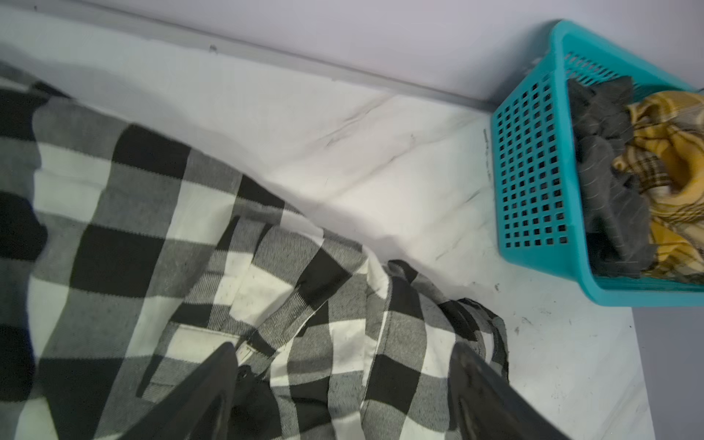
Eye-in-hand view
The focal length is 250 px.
Distance from the claw tips to the teal basket @ (539,204) is estimated at 262 millimetres.
Looking down the gripper's axis, the fingertips are behind the cloth @ (614,206) by 146 millimetres.
To line the gripper up with the cloth @ (614,206), it needs to move 253 millimetres right.
